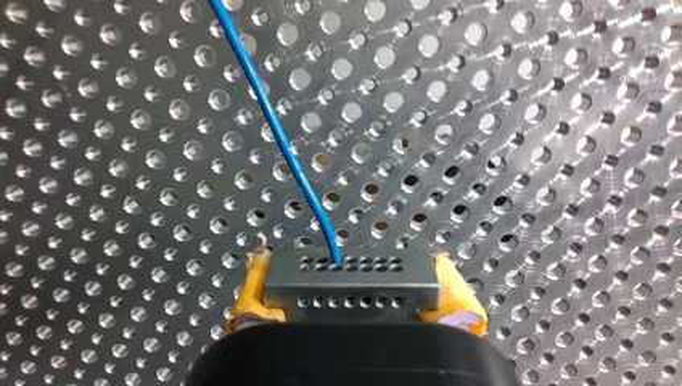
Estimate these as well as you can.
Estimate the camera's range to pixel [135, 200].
25.0 centimetres
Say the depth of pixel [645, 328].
25.1 centimetres
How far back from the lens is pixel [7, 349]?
28.3 centimetres
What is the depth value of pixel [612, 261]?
24.0 centimetres
